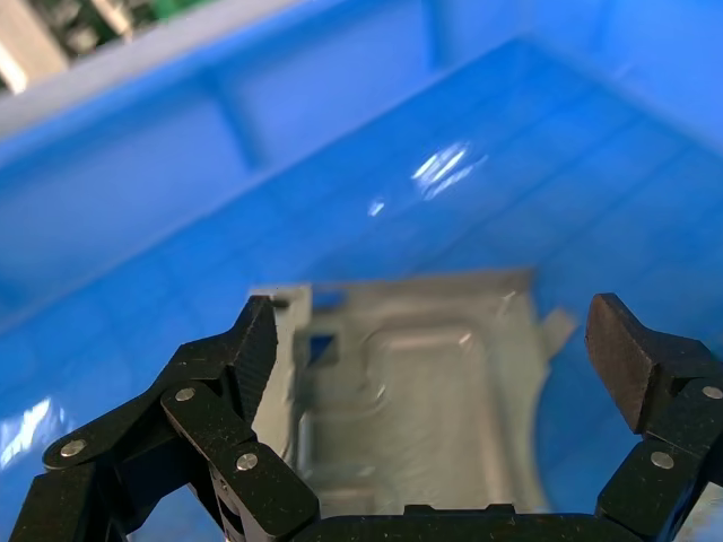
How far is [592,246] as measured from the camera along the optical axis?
24.2cm

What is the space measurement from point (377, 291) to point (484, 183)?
9.0cm

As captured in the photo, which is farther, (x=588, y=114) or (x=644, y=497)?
(x=588, y=114)

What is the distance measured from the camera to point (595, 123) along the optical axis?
28.0 cm

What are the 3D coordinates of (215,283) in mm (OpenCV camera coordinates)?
(-76, 7, 264)

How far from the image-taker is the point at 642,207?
0.248 metres

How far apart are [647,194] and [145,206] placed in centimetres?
26.7

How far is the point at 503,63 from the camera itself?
1.036ft

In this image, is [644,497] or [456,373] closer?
[644,497]

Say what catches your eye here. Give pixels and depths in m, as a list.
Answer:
- bin floor (592, 180): 0.261 m

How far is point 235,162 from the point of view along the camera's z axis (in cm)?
28.0

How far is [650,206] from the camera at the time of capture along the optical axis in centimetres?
24.8

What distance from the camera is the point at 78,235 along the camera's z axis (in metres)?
0.258

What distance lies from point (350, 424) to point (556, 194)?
0.161 m

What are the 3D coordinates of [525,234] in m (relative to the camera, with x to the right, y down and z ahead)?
(0.086, -0.019, 0.251)

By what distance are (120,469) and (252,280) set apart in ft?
0.547

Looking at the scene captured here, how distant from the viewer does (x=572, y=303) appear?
0.750ft
